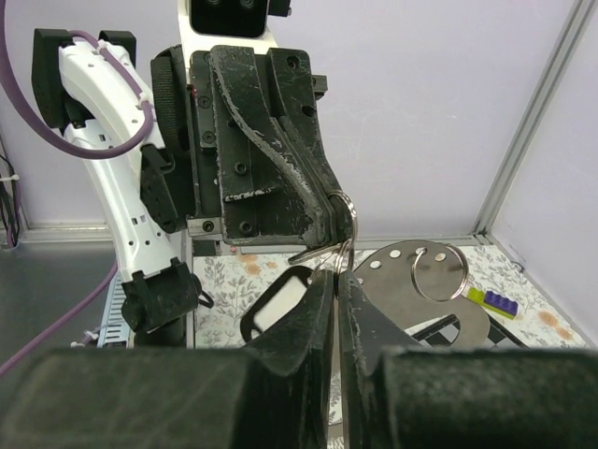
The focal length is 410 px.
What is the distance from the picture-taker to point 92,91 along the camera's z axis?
413 mm

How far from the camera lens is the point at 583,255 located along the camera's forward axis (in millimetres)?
744

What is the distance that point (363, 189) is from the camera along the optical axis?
2.913ft

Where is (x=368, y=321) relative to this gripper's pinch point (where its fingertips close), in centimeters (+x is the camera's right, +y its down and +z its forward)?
(0.3, 0.3, -5.4)

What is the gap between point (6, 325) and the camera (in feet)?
1.977

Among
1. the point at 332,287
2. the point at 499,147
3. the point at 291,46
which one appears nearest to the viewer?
the point at 332,287

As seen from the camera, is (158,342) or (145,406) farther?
(158,342)

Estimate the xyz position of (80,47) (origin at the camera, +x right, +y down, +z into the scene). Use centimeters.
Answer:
(-21.8, -17.9, 42.9)

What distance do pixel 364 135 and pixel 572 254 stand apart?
0.490m

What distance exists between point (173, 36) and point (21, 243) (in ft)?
1.453

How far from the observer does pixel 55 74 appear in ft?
1.462

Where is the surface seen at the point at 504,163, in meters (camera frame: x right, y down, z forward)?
(0.488, -0.146, 0.917)

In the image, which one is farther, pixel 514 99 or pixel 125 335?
pixel 514 99

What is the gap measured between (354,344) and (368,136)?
773mm

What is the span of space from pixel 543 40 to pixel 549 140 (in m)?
0.203

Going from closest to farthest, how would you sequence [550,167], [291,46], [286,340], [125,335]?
[286,340] < [125,335] < [291,46] < [550,167]

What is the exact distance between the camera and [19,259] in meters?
0.712

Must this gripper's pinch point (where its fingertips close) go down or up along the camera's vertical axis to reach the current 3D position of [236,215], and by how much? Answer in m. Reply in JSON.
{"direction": "up", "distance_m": 0.024}

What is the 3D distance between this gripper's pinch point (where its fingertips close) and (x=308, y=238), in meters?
0.018

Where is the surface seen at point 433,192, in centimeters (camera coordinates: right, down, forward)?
(31.9, -7.6, 93.2)

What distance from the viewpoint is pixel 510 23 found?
2.408 ft

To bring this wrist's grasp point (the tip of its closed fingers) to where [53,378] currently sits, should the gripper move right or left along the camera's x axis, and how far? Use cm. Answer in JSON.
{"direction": "left", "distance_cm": 3.4}

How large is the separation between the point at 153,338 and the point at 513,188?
0.835 m

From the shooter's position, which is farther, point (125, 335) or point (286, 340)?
point (125, 335)

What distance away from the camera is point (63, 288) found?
67.2 centimetres

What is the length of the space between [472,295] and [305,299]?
29.23 inches

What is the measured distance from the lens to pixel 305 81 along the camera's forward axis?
211mm
